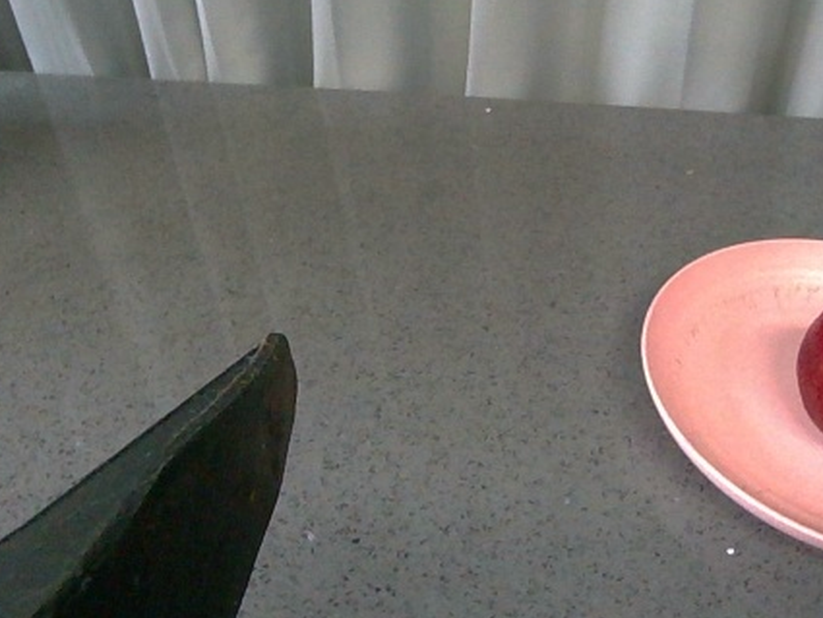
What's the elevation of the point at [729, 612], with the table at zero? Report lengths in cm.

0.0

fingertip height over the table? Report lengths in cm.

23.9

